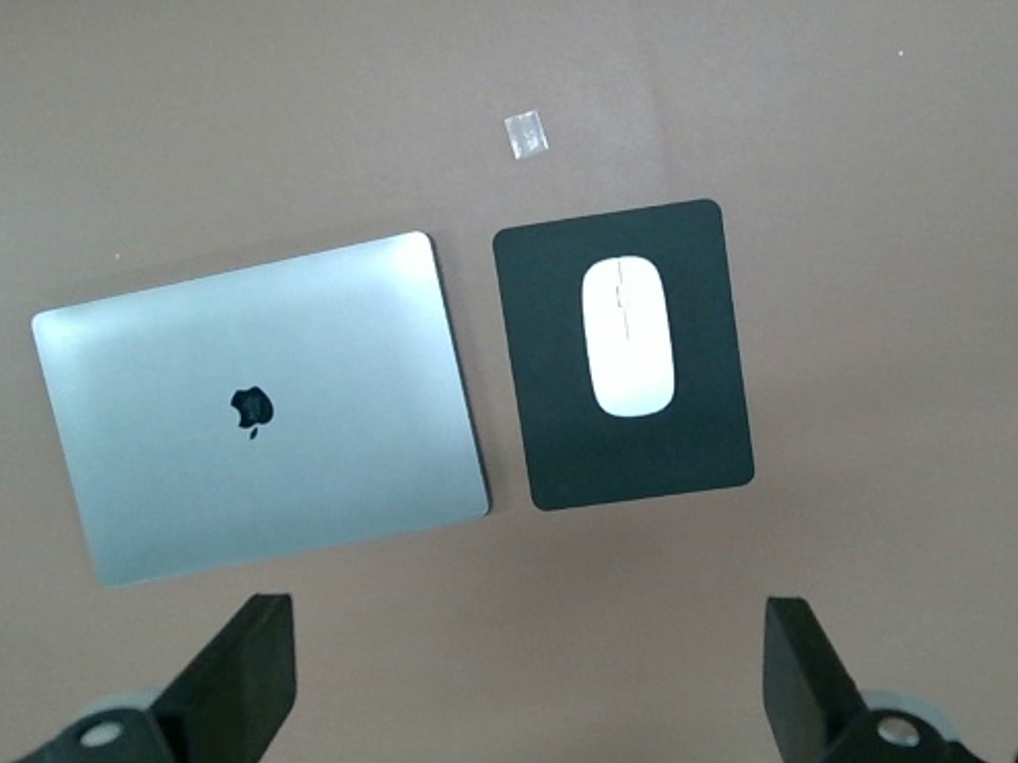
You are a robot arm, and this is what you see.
Determine which object is narrower in real life: the laptop or the mouse.
The mouse

Does the laptop appear to the left or to the right of the mouse in the frame?
Left

